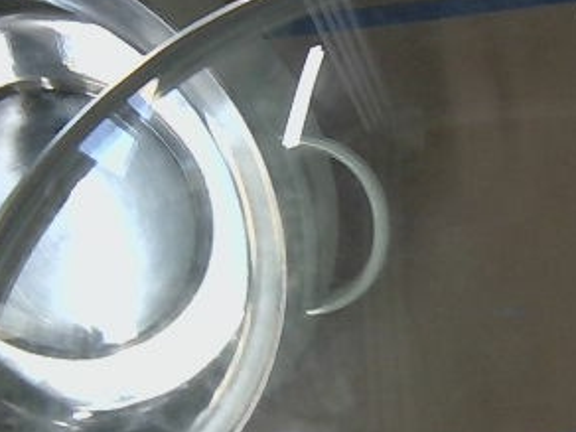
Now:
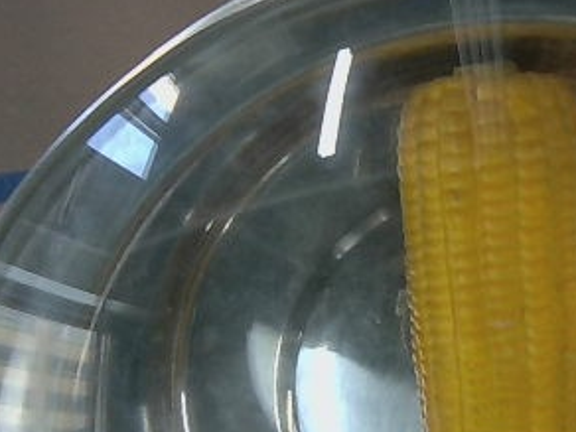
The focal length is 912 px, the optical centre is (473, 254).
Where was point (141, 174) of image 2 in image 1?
out of view
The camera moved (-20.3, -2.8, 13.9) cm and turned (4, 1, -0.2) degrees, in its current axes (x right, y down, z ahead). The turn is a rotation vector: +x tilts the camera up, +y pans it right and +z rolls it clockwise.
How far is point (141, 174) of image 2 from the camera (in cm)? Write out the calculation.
Match in image 1: out of view, so can't triangulate
Estimated depth ≈ 18.2 cm
